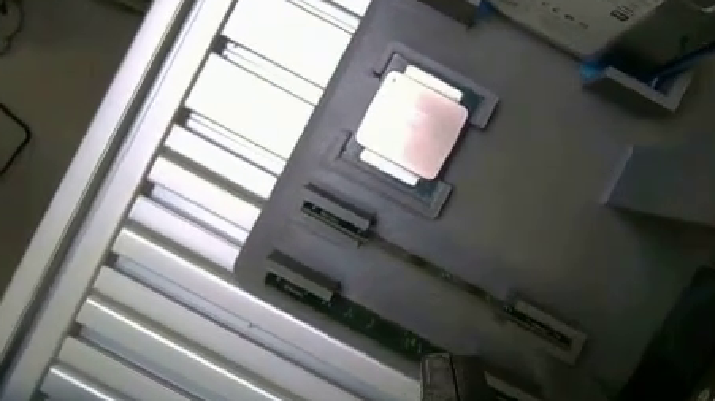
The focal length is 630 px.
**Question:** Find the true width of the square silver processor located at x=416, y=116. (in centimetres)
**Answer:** 4.3cm

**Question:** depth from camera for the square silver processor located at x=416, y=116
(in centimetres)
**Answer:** 28.4cm

